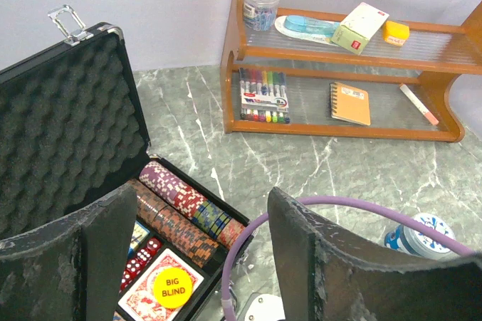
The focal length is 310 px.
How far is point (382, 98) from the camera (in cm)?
68.2
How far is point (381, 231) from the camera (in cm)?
50.3
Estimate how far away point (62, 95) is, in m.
0.34
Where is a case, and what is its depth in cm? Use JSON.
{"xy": [33, 141], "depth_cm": 33.6}
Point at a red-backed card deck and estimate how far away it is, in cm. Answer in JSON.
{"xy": [138, 303], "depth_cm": 37.6}
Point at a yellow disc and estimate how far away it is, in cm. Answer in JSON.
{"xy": [174, 285], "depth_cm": 38.5}
